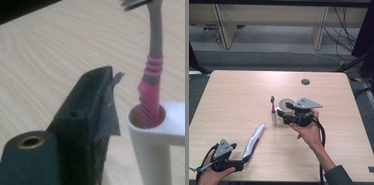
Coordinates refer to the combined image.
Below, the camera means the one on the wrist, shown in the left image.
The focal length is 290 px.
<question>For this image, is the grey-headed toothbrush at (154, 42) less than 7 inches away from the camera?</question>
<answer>yes</answer>
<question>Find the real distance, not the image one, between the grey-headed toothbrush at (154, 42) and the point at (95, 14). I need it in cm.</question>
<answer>Estimated: 33.3 centimetres.</answer>
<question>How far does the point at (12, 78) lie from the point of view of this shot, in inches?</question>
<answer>Looks like 14.3 inches.</answer>
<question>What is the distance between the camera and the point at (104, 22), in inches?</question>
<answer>Maybe 16.8 inches.</answer>
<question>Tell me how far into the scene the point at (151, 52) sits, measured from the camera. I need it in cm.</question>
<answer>About 13.3 centimetres from the camera.</answer>
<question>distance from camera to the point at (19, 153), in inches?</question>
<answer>That's 2.7 inches.</answer>
